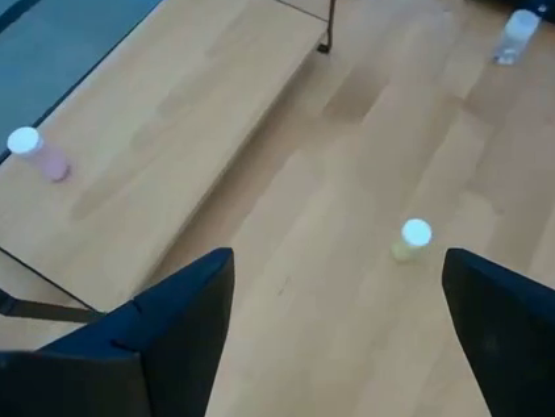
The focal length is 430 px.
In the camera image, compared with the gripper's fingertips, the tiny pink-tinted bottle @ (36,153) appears higher.
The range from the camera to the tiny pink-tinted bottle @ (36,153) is 37.8 centimetres.
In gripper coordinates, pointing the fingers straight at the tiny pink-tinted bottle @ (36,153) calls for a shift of 24.6 centimetres left and 3.4 centimetres down.
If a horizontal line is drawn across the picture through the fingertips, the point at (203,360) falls below it.
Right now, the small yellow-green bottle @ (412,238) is 29.9 centimetres from the gripper tips.
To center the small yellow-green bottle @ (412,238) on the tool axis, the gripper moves 9.4 centimetres right and 11.2 centimetres down.
